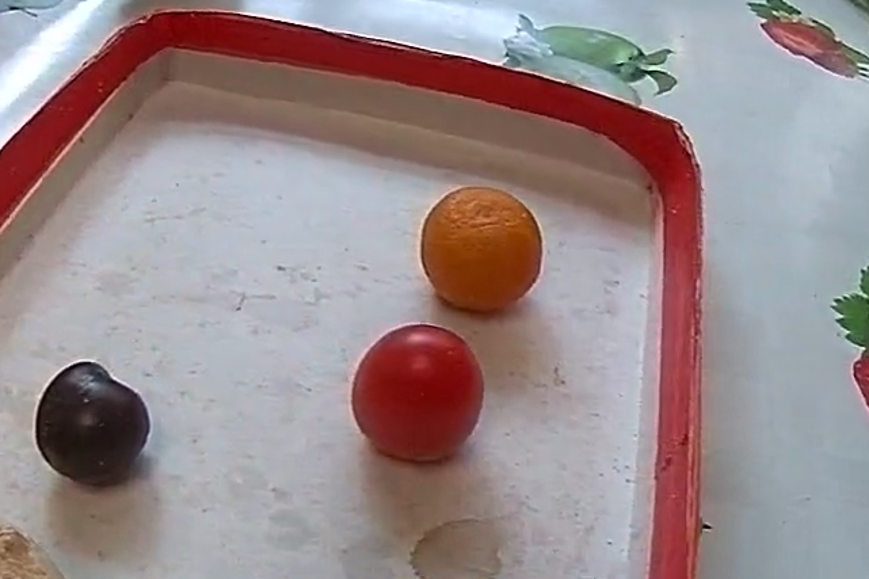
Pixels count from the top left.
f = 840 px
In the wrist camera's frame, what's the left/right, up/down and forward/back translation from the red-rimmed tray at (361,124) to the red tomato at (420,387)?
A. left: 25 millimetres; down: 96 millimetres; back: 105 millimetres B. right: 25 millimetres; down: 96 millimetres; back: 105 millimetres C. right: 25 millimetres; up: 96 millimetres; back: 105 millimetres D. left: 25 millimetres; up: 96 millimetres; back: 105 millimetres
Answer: B.
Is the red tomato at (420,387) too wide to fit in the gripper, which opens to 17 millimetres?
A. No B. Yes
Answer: B.
